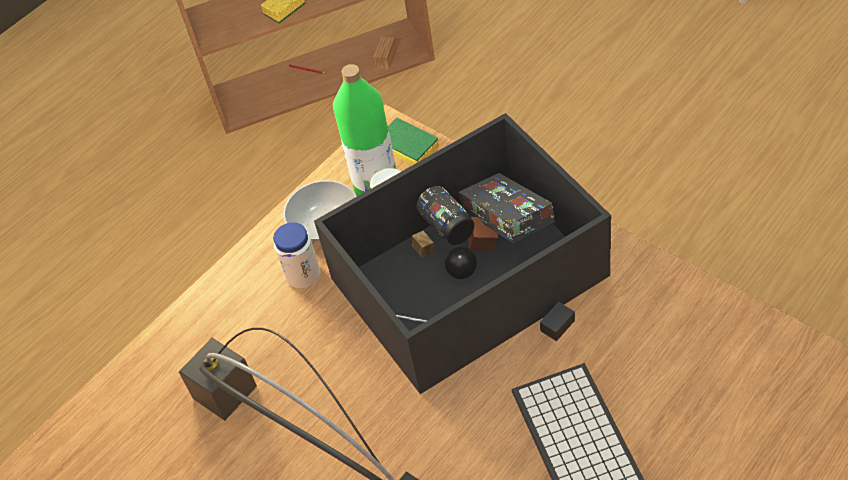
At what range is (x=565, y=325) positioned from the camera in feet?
6.446

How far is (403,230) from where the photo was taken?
2115 millimetres

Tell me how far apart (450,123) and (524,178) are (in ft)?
4.064

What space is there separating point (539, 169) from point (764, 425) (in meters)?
0.576

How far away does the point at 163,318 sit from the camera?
2095 mm

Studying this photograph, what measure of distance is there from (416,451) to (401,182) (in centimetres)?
46.7

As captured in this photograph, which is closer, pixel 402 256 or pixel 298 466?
pixel 298 466

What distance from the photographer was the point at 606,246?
77.32 inches

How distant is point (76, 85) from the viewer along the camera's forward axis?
3.631m

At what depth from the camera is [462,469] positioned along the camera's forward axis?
1.842 meters

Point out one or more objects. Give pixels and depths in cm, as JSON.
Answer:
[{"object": "jar", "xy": [296, 255], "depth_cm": 202.0}]

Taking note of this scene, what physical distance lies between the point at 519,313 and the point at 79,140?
1988 millimetres

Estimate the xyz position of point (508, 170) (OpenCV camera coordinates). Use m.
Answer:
(0.159, -0.130, 2.177)

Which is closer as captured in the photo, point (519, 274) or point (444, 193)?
point (519, 274)

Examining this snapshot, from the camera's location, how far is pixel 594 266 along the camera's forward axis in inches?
78.16

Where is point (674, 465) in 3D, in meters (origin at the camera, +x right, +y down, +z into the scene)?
(0.390, 0.351, 1.805)

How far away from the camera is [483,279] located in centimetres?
206.2
